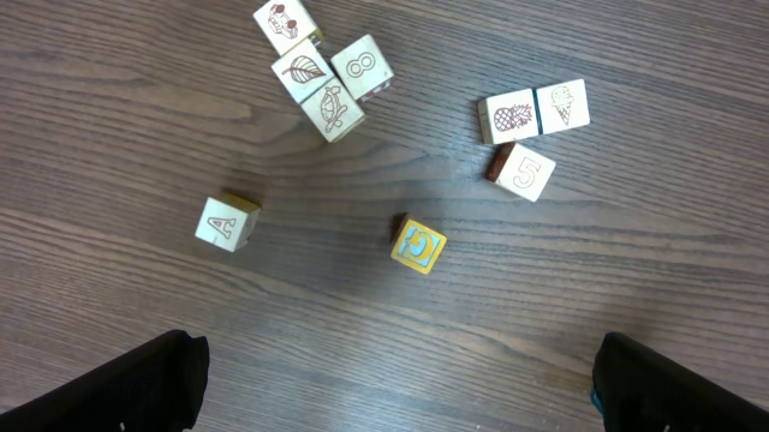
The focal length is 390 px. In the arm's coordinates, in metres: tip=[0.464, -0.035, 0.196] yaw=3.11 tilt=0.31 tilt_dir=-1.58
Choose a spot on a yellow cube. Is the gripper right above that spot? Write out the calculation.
Yellow cube: pixel (421, 241)
Spot straight below the gripper: (387, 222)
Offset right in the picture: about 0.023 m
Offset up in the picture: about -0.008 m
Picture right, in the arm's axes = (cos(yaw), sin(yaw)) = (cos(3.11), sin(3.11)) = (-1.000, 0.032)
Picture up, in the arm's axes = (-sin(yaw), cos(yaw)) = (-0.032, -1.000)
Move = offset right * picture right + offset up * picture up = 0.023 * (-1.000, 0.032) + (-0.008) * (-0.032, -1.000) = (-0.023, 0.009) m
Target = tip + move = (0.464, -0.035) + (-0.023, 0.009) = (0.441, -0.026) m
Distance to move = sqrt((-0.023)^2 + 0.009^2) = 0.025 m
Lined up (within 0.02 m)? 0.025 >= 0.02, so no
